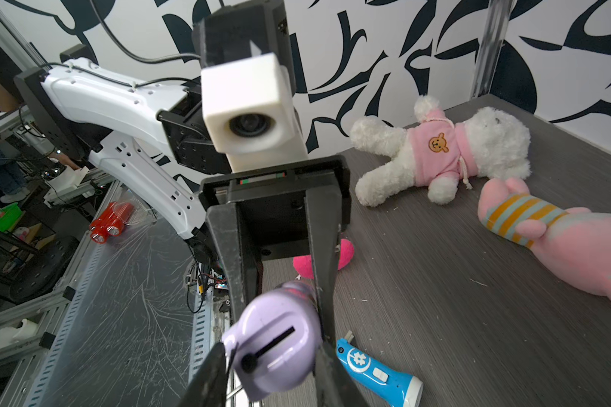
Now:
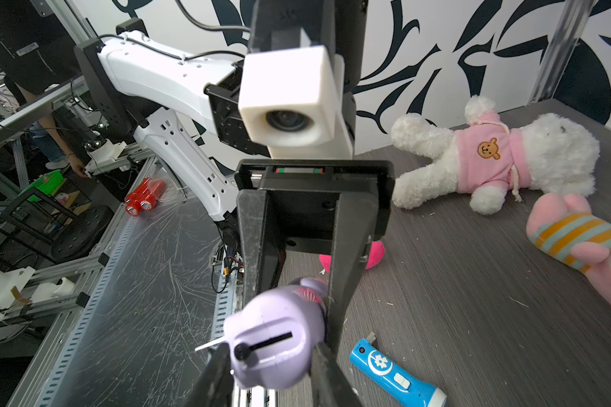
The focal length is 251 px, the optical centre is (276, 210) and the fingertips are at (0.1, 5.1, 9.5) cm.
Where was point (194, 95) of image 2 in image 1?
[147, 121]
